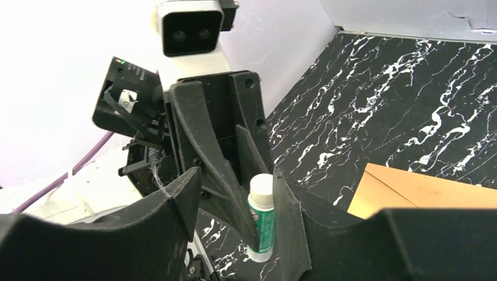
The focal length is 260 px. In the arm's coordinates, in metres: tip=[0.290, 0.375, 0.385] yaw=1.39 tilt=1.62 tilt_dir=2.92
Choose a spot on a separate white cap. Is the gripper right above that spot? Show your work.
Separate white cap: at (261, 181)
Where the gripper would land: (248, 182)
Offset right in the image ~ 0.008 m
Offset up in the image ~ -0.001 m
Image right, in the arm's axes = (cos(yaw), sin(yaw)) = (cos(1.39), sin(1.39)) = (0.180, 0.984)
Image up, in the arm's axes = (-sin(yaw), cos(yaw)) = (-0.984, 0.180)
Move = offset right * image right + offset up * image up = 0.008 * (0.180, 0.984) + (-0.001) * (-0.984, 0.180) = (0.002, 0.008) m
Target = tip + move = (0.290, 0.375) + (0.002, 0.008) = (0.292, 0.383) m
Distance to move = sqrt(0.002**2 + 0.008**2) = 0.008 m
Lined up (within 0.02 m)? 0.008 < 0.02, so yes
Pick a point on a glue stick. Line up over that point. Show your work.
Glue stick: at (261, 205)
Where the gripper would land: (248, 182)
Offset right in the image ~ 0.004 m
Offset up in the image ~ -0.014 m
Image right, in the arm's axes = (cos(yaw), sin(yaw)) = (cos(1.39), sin(1.39)) = (0.180, 0.984)
Image up, in the arm's axes = (-sin(yaw), cos(yaw)) = (-0.984, 0.180)
Move = offset right * image right + offset up * image up = 0.004 * (0.180, 0.984) + (-0.014) * (-0.984, 0.180) = (0.014, 0.001) m
Target = tip + move = (0.290, 0.375) + (0.014, 0.001) = (0.304, 0.376) m
Distance to move = sqrt(0.014**2 + 0.001**2) = 0.014 m
Lined up before the move (within 0.02 m)? 0.014 < 0.02, so yes
